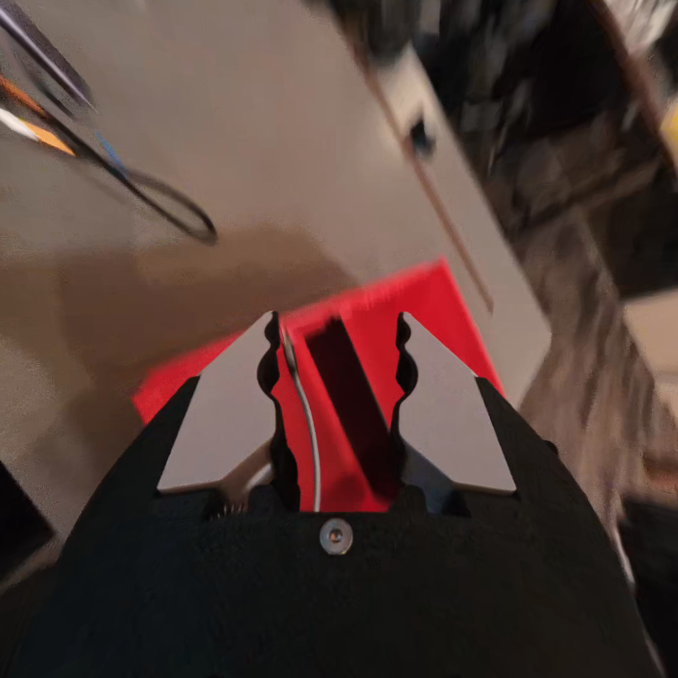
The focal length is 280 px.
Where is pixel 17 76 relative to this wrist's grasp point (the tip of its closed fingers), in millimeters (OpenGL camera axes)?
(-255, 195, -72)

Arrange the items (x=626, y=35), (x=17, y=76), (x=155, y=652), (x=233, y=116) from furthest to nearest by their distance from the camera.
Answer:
(x=626, y=35) → (x=233, y=116) → (x=17, y=76) → (x=155, y=652)

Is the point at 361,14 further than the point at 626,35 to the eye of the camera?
No

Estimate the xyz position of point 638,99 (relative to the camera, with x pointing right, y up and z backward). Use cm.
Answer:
(111.9, 89.6, -106.2)

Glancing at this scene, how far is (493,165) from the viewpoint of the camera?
204.5 centimetres

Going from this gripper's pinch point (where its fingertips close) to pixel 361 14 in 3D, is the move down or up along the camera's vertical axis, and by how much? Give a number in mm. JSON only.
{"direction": "up", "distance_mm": 547}

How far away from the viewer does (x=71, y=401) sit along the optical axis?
0.20m

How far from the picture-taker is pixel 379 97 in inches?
18.58

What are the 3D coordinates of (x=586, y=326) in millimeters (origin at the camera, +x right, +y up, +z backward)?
(2239, 113, -2572)

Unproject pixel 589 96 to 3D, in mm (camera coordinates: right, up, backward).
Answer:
(1026, 993, -1163)

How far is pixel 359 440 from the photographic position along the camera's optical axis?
0.935ft

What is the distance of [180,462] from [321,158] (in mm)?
412

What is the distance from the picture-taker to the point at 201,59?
1.031 ft

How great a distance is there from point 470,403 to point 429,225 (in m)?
0.46

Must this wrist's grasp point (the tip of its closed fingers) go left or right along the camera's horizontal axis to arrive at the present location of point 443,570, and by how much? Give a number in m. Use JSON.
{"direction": "right", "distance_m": 0.017}

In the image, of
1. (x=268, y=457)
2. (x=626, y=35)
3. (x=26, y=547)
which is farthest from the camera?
(x=626, y=35)

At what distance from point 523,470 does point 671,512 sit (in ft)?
6.57

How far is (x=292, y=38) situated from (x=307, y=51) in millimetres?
24

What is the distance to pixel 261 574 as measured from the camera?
0.150ft

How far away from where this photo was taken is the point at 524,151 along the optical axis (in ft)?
8.62

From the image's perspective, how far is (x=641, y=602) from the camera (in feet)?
3.86

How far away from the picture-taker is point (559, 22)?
120.4cm

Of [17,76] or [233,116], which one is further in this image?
[233,116]

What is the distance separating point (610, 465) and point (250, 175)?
312.5 centimetres

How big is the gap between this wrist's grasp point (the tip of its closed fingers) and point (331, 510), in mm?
224

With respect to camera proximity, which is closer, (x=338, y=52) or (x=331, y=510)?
(x=331, y=510)

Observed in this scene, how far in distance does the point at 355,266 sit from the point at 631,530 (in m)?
2.00
